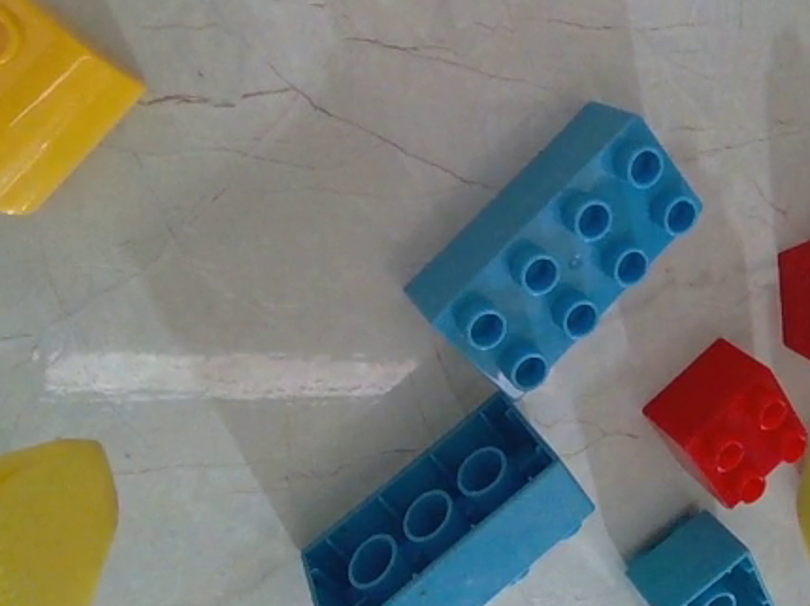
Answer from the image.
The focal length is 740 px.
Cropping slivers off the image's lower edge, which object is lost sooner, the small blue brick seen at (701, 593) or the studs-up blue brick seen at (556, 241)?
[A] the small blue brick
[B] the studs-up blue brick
A
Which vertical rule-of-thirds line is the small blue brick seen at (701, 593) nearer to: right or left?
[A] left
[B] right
B
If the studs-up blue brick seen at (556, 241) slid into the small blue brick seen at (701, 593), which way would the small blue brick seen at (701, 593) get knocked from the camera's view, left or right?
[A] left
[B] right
B
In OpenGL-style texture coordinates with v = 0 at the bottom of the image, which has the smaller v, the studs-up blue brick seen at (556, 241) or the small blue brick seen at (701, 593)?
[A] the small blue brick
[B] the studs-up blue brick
A
